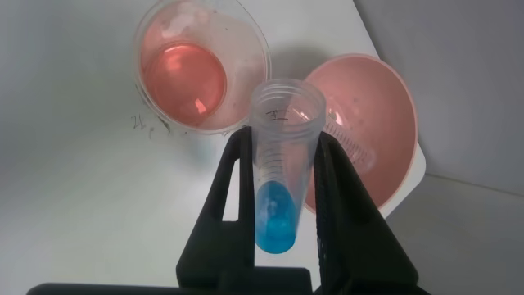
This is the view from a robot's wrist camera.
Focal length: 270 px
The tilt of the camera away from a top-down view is 23 degrees.
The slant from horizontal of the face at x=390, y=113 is 71 degrees.
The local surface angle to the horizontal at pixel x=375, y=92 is 71 degrees.
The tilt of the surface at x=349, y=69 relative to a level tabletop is 69 degrees.
